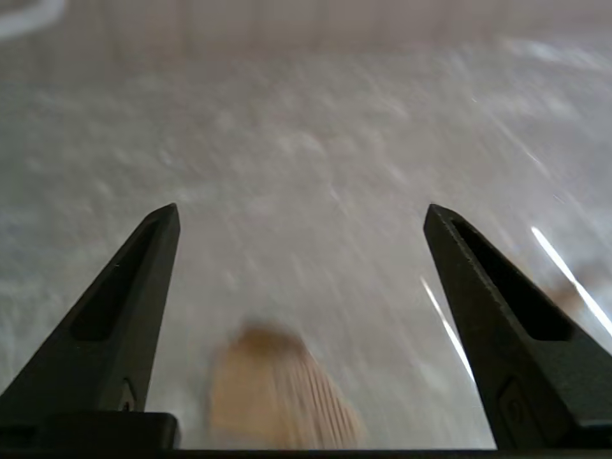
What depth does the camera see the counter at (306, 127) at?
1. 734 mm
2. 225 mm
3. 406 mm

3.

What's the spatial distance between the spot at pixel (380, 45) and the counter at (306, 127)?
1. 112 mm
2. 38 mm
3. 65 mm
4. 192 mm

4.

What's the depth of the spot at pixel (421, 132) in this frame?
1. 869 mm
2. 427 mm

2.

